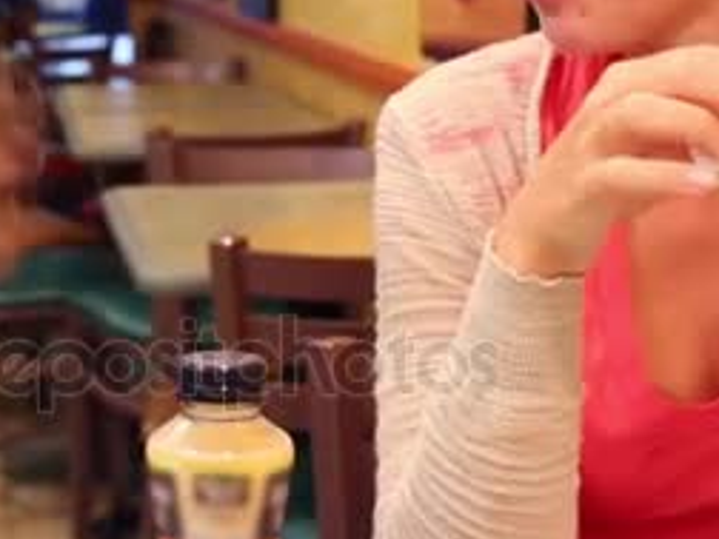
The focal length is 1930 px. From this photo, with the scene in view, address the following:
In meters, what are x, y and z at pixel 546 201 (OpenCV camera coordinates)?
(0.11, -0.04, 1.16)

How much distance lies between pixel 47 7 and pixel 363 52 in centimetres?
586

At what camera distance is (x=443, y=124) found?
4.91ft

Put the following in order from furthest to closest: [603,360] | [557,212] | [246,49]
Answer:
1. [246,49]
2. [603,360]
3. [557,212]

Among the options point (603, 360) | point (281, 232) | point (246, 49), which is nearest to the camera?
point (603, 360)

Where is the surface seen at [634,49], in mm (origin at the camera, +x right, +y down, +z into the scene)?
(192, -154, 1362)

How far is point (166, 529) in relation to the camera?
1.12m

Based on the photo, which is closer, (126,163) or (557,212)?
(557,212)

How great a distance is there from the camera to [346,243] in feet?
11.2

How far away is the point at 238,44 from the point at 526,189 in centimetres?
691

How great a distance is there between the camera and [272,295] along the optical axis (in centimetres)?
296

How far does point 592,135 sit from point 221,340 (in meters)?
1.81

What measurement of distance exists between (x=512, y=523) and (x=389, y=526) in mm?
101

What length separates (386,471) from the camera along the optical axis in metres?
1.39

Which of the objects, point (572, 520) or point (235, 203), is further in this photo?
point (235, 203)

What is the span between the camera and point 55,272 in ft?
15.8

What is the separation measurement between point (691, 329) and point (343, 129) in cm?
357

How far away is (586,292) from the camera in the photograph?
4.42 ft

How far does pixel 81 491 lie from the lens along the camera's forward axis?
4.60 meters

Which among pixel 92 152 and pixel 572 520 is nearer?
pixel 572 520

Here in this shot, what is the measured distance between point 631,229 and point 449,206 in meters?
0.13

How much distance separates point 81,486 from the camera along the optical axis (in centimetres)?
460

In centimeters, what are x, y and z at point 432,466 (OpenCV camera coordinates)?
(5, 13, 129)
